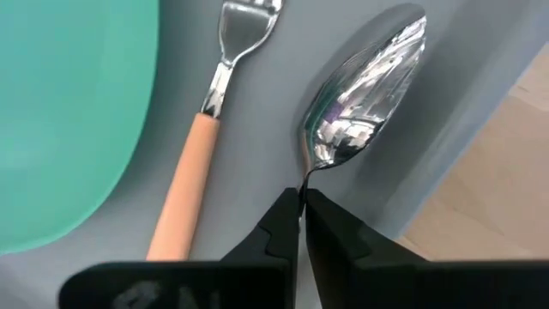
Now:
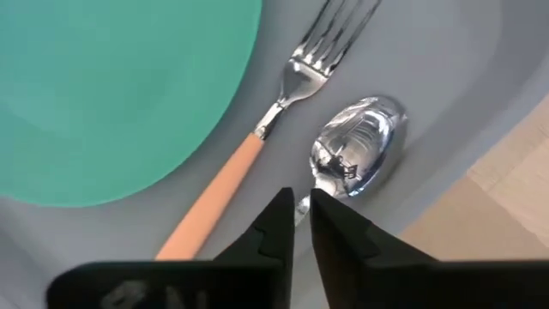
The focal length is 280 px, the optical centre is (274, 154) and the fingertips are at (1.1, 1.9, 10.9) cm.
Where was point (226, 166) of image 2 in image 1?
[182, 162]
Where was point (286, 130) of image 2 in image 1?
[244, 98]
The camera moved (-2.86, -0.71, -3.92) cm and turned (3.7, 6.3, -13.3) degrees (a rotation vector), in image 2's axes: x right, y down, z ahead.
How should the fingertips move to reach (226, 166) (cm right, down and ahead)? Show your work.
In image 1: (182, 162)
Lens distortion: small
Corrected for the turn = (182, 162) rotated by (-3.7, -6.3, 13.3) degrees = (145, 155)
Shift in x = 145 - 226 = -81 px
Pixels from centre = 145 - 274 = -129 px
Depth = (focal length × move right - pixels from centre × move ahead) / shift = (280 × (-2.86) - (-129) × (-3.92)) / (-81) = (-800.8 - 505.68) / (-81) = -1306.48 / (-81) = 16.1 cm
Right of the camera = (x - centre x) × depth / focal length = (226 - 274) × 16.1 / 280 = -2.8 cm
Down from the camera = (y - centre y) × depth / focal length = (166 - 154) × 16.1 / 280 = 0.7 cm
From the fingertips = (right, down, depth) - fingertips = (-2.8, 0.7, 16.1) - (1.1, 1.9, 10.9) = (-3.9, -1.2, 5.2) cm
Between the fingers? no
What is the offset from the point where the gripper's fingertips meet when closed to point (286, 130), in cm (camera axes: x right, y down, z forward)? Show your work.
In image 1: (244, 98)
Lens distortion: small
Corrected for the turn = (244, 98) rotated by (-3.7, -6.3, 13.3) degrees = (225, 107)
Shift in x = 225 - 286 = -61 px
Pixels from centre = 225 - 274 = -49 px
Depth = (focal length × move right - pixels from centre × move ahead) / shift = (280 × (-2.86) - (-49) × (-3.92)) / (-61) = (-800.8 - 192.08) / (-61) = -992.88 / (-61) = 16.3 cm
Right of the camera = (x - centre x) × depth / focal length = (286 - 274) × 16.3 / 280 = 0.7 cm
Down from the camera = (y - centre y) × depth / focal length = (130 - 154) × 16.3 / 280 = -1.4 cm
From the fingertips = (right, down, depth) - fingertips = (0.7, -1.4, 16.3) - (1.1, 1.9, 10.9) = (-0.4, -3.3, 5.4) cm
Between the fingers? no
